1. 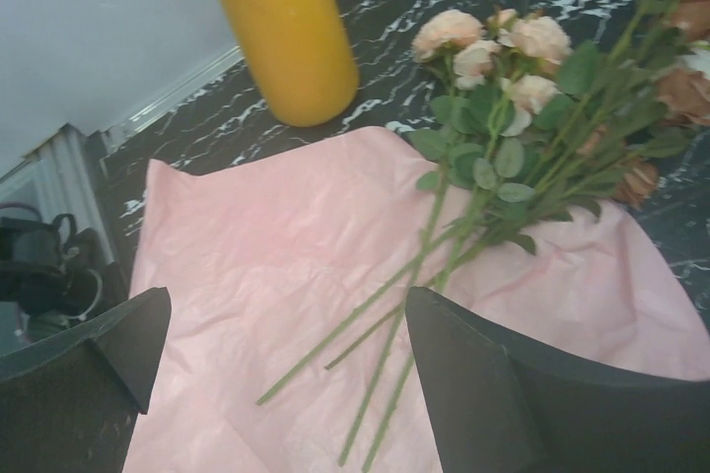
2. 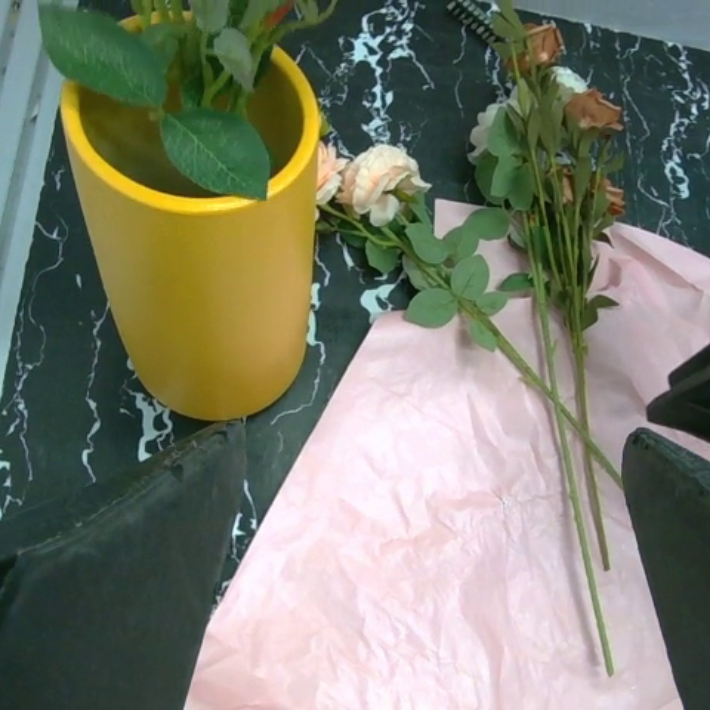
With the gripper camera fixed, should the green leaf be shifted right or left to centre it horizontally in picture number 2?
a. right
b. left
a
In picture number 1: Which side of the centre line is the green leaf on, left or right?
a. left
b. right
b
